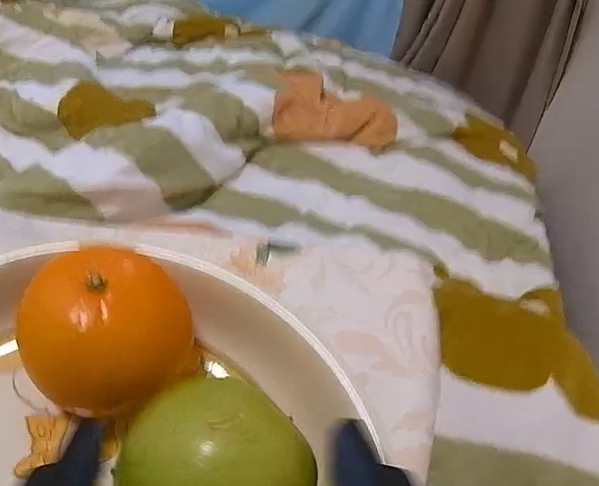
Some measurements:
which one closer to camera, the spot at pixel (516, 299) or the spot at pixel (578, 288)?
spot at pixel (516, 299)
Work out how far the spot at pixel (152, 311) is from the camera's viewpoint. Report lengths in mm. Number only.
119
Of the two, the spot at pixel (384, 93) and the spot at pixel (134, 152), which is closest to the camera?
spot at pixel (134, 152)
The spot at pixel (484, 43) — depth? Report lengths in mm. Number only.
1045
